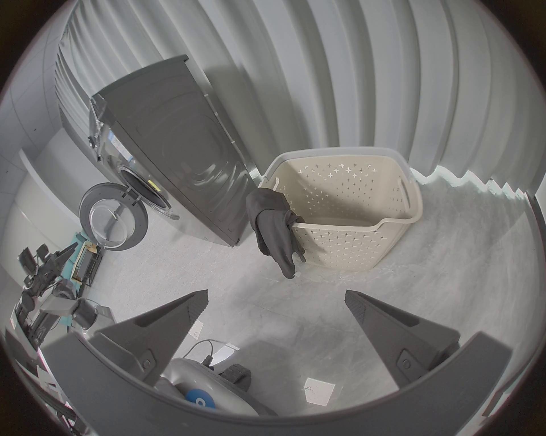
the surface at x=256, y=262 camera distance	669 mm
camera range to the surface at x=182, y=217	600 mm
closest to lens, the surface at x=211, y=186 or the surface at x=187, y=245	The surface at x=211, y=186
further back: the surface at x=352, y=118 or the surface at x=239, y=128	The surface at x=239, y=128
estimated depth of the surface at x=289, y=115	663 mm
